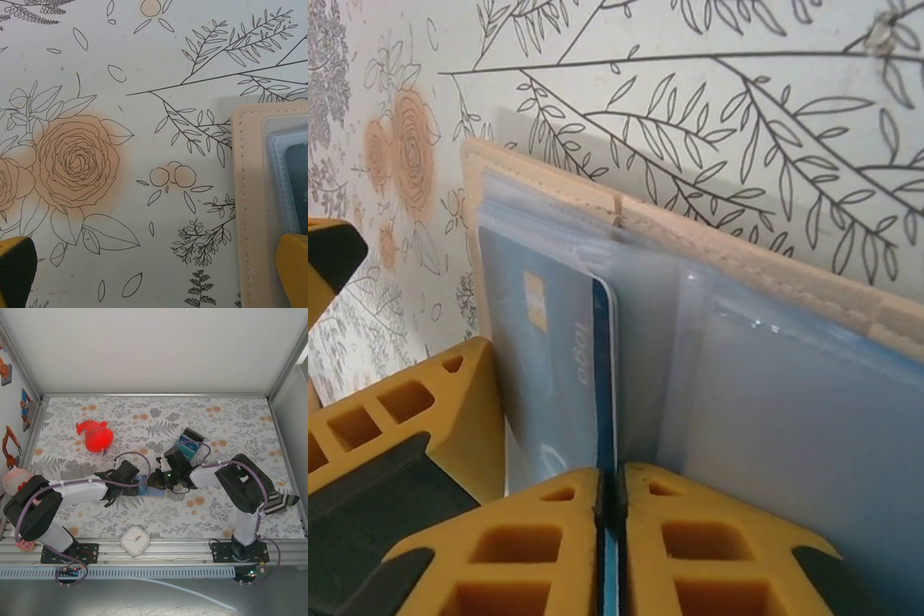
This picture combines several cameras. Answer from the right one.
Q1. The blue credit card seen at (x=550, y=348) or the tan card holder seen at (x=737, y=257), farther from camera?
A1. blue credit card

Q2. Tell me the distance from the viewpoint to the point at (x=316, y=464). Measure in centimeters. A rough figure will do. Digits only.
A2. 10

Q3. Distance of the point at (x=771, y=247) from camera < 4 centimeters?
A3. No

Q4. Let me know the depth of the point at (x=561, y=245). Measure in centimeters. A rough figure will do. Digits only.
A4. 10

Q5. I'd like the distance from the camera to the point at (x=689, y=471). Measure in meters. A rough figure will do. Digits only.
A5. 0.09

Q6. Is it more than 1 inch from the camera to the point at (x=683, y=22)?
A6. Yes

